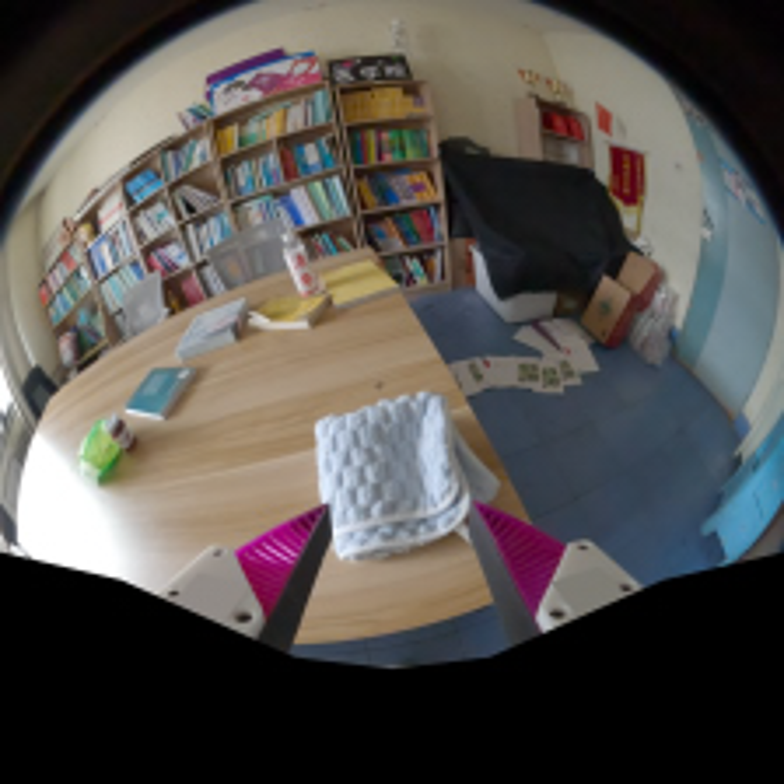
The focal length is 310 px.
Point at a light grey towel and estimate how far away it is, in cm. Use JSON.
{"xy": [397, 474], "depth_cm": 34.8}
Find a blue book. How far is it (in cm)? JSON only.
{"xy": [155, 397], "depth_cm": 62.7}
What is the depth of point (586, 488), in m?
1.024
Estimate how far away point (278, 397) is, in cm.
57.5
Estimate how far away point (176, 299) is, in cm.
185.5
